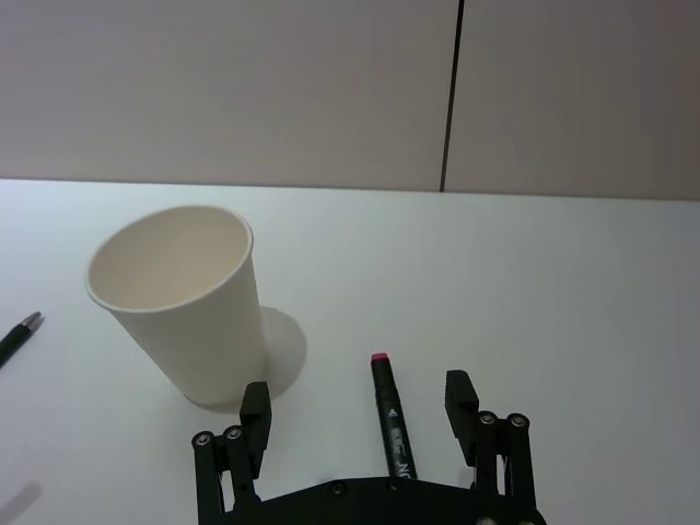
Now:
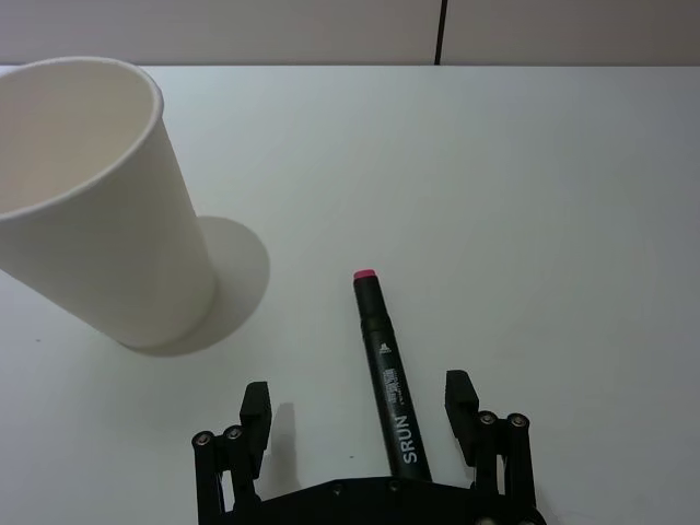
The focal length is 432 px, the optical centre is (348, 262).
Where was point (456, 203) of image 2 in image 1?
[456, 305]
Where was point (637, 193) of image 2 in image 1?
[602, 302]
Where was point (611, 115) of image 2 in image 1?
[584, 239]
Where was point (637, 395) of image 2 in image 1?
[598, 467]
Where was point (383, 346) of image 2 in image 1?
[392, 410]
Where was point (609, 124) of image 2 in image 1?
[582, 246]
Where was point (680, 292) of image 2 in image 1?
[636, 385]
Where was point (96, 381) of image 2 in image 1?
[169, 431]
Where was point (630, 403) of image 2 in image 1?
[592, 473]
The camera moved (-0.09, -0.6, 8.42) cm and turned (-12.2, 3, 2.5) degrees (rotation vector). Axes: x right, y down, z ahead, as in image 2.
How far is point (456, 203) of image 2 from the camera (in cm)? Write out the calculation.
In image 1: (456, 305)
Lens distortion: small
With the camera's turn undone = (456, 305) rotated by (12.2, -3, -2.5) degrees = (432, 208)
Shift in x = 432 − 456 = -24 px
Pixels from centre = 432 − 348 = 84 px
Depth = (focal length × move right − pixels from centre × move ahead) / shift = (432 × (-0.09) − 84 × 8.42) / (-24) = (-38.88 − 707.28) / (-24) = -746.16 / (-24) = 31.1 cm
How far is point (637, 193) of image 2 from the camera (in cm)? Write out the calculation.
In image 1: (602, 302)
Lens distortion: small
With the camera's turn undone = (602, 302) rotated by (12.2, -3, -2.5) degrees = (573, 199)
Shift in x = 573 − 637 = -64 px
Pixels from centre = 573 − 348 = 225 px
Depth = (focal length × move right − pixels from centre × move ahead) / shift = (432 × (-0.09) − 225 × 8.42) / (-64) = (-38.88 − 1894.5) / (-64) = -1933.38 / (-64) = 30.2 cm
